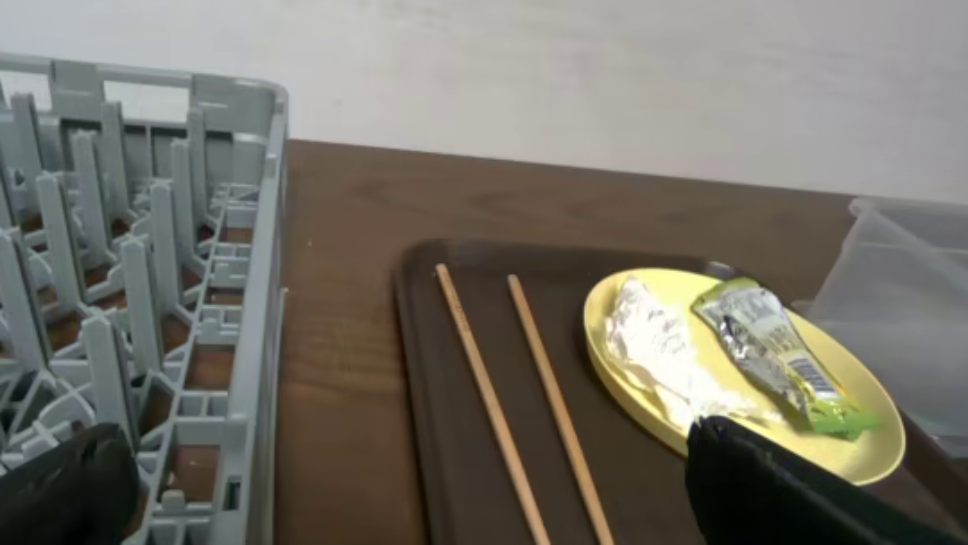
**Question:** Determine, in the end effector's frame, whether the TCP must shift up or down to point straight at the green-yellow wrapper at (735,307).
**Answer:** Down

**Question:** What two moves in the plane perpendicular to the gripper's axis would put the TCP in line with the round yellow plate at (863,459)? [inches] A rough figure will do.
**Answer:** 10 inches to the right / 7 inches down

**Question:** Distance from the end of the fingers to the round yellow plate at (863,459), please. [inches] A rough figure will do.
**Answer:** 14 inches

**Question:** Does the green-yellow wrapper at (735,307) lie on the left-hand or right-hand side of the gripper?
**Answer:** Right

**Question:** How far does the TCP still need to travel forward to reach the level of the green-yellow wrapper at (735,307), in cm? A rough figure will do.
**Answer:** 27 centimeters

